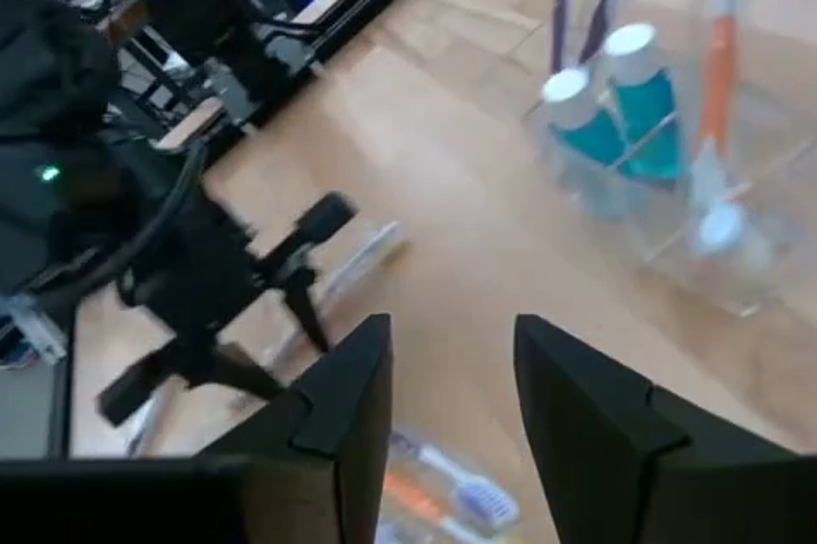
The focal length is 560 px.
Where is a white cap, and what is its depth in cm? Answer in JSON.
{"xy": [634, 57], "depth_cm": 26.2}
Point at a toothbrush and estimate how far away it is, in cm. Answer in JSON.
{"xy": [481, 498], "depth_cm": 27.6}
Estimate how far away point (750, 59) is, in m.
0.339
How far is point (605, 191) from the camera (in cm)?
31.9
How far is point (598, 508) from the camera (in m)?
0.072
